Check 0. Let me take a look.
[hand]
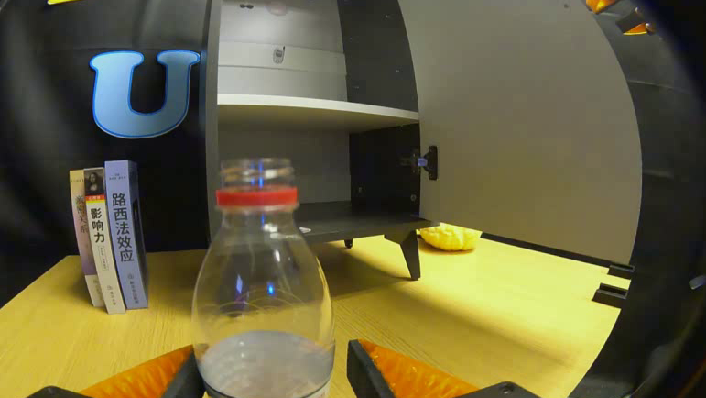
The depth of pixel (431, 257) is 69.2 cm.
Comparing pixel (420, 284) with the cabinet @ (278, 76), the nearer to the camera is pixel (420, 284).
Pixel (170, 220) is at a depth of 65.5 cm.
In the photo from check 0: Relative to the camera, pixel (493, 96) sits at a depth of 35.9 cm.
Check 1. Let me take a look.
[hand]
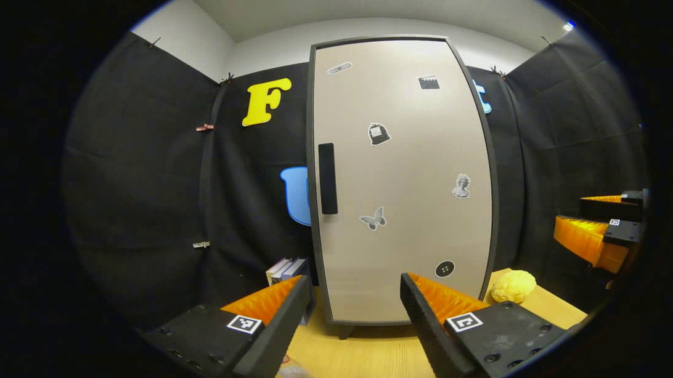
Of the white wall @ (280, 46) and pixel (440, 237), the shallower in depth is pixel (440, 237).
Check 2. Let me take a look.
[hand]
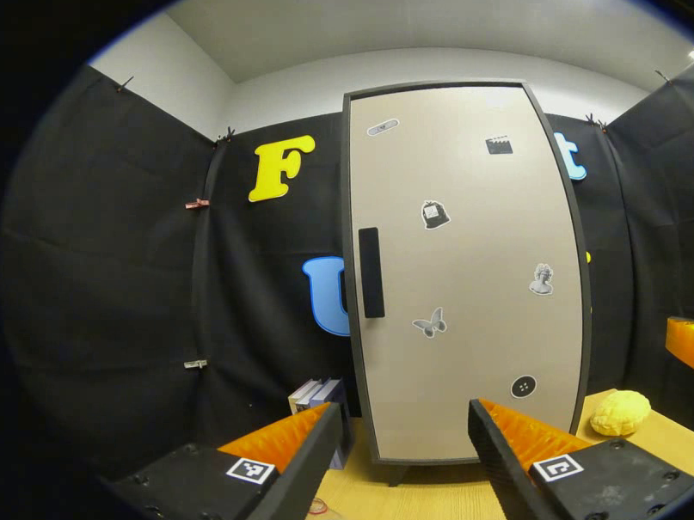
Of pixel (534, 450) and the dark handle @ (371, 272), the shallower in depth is pixel (534, 450).
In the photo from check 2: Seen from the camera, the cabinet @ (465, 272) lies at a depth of 37.2 cm.
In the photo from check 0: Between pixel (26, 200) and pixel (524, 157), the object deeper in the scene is pixel (26, 200).
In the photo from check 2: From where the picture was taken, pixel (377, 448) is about 39.1 cm away.
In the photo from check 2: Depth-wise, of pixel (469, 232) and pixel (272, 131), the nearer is pixel (469, 232).
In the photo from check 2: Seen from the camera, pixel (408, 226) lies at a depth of 41.2 cm.
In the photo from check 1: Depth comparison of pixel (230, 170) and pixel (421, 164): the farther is pixel (230, 170).
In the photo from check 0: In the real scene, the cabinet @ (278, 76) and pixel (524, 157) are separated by 53.9 cm, point to point.
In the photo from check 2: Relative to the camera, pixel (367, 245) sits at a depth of 39.8 cm.
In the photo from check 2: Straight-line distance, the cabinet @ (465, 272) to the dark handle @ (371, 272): 13.8 cm.
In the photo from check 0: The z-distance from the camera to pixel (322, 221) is 47.8 cm.
